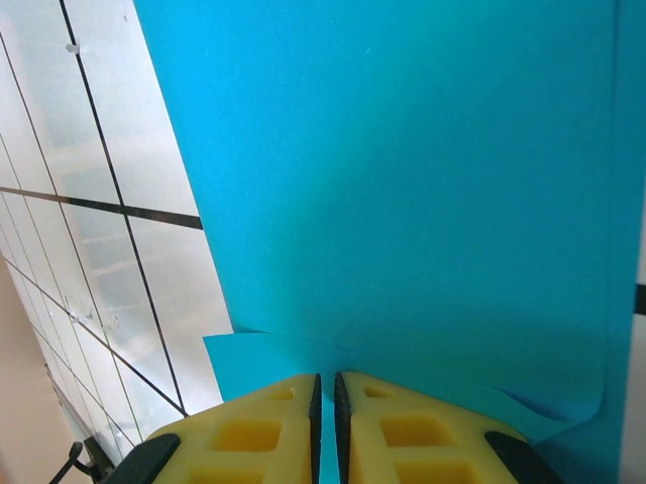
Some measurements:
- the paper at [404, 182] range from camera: 65 mm
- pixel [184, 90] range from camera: 98 mm
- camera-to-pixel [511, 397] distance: 64 mm
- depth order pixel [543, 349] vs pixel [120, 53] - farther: Pixel [120, 53]
